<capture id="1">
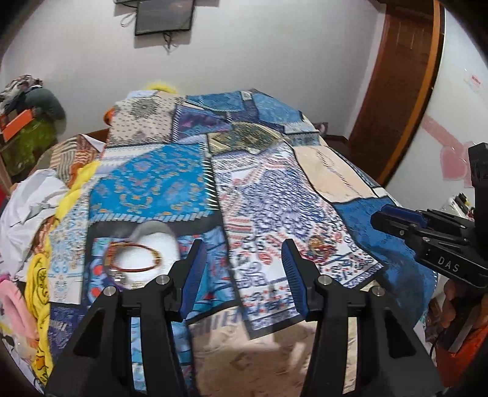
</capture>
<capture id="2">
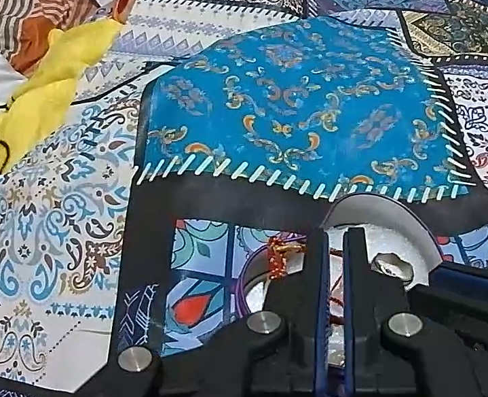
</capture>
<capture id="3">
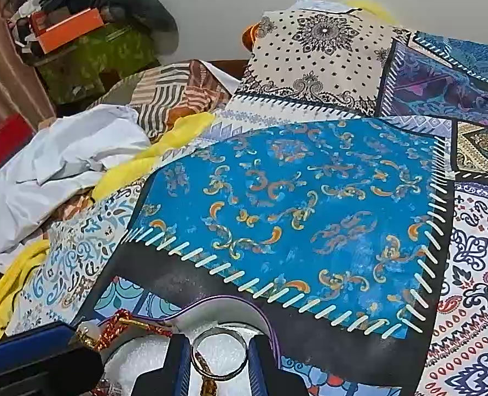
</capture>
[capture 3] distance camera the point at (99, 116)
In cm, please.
83.8cm

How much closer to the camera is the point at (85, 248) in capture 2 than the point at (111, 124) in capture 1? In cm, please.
23.7cm

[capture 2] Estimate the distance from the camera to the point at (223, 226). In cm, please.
21.5cm

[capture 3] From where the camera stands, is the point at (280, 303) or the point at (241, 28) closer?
the point at (280, 303)

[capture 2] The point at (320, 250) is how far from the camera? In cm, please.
11.2cm

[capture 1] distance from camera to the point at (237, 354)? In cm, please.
11.3cm

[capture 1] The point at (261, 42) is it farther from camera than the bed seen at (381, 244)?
yes

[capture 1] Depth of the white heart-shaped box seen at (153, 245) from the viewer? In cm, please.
19.9cm

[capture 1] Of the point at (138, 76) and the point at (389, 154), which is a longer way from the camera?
the point at (389, 154)

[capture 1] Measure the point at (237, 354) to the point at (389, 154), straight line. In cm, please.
194.9cm

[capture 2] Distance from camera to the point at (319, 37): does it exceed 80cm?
no

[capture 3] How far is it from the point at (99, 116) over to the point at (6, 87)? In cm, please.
97.0cm

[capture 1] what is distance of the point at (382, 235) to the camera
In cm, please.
22.6cm

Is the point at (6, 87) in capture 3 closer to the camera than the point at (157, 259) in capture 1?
no

